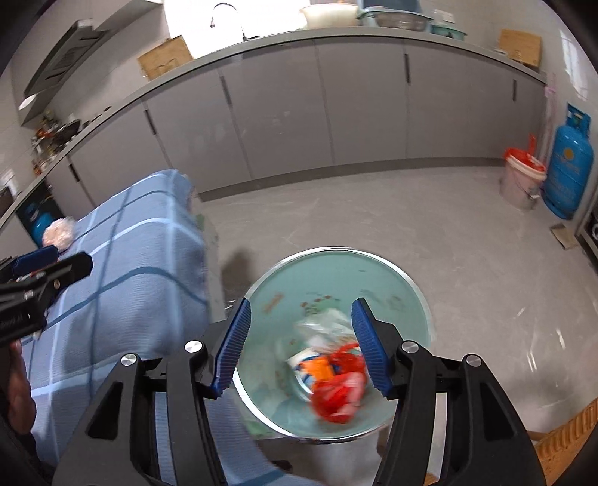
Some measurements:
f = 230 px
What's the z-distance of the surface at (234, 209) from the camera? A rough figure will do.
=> 1.15m.
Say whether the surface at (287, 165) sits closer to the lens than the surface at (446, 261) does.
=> No.
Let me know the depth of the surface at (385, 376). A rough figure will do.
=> 0.07m.
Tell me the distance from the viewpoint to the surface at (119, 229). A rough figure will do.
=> 0.26m.
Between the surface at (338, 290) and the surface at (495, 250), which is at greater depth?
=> The surface at (495, 250).
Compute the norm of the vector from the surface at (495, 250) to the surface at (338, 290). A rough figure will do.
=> 0.80m.
